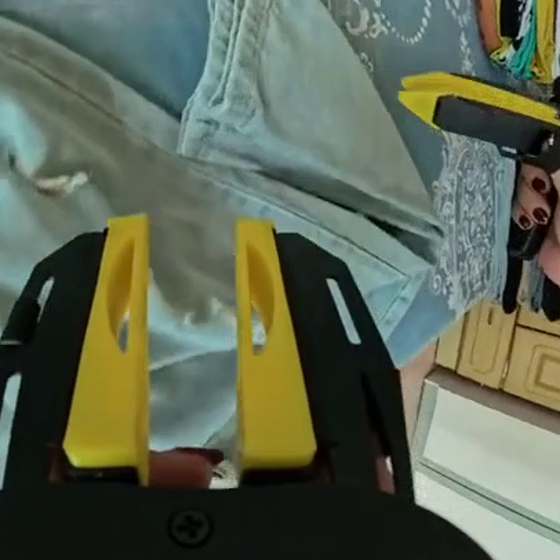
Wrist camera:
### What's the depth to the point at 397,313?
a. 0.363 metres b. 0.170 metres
a

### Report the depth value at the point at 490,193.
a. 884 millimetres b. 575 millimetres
b

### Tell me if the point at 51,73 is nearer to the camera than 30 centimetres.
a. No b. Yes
b

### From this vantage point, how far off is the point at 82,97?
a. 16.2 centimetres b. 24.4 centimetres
a

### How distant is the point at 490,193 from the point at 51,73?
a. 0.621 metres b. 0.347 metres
a

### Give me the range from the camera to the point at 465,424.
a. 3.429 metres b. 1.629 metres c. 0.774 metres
b

